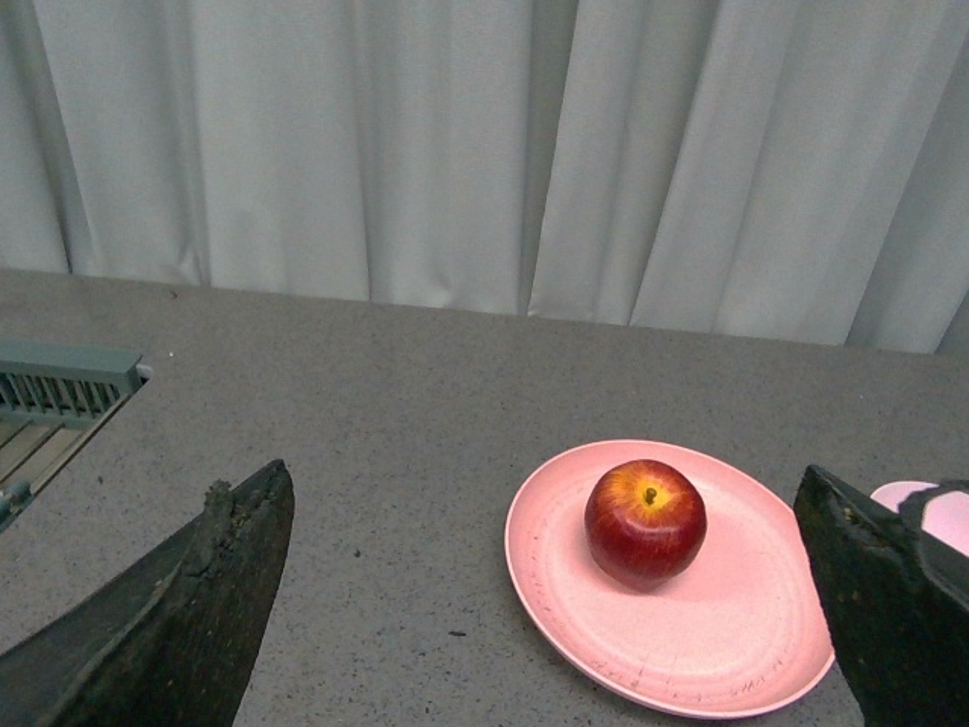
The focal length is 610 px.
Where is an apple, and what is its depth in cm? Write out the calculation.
Position in the image: (644, 523)
Edge pixels: (606, 573), (680, 473)
Size in pixels = √((680 - 606)² + (573 - 473)²) = 124 px
Physical size ≈ 8.3 cm
Distance = focal length · physical size / size in pixels = 610 · 8.3 / 124 = 40.8 cm
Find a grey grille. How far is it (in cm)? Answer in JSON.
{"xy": [59, 385], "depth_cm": 63.2}
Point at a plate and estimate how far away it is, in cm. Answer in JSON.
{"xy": [725, 621], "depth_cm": 40.1}
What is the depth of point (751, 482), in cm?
48.0
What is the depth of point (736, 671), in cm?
37.1
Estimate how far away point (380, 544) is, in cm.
44.6
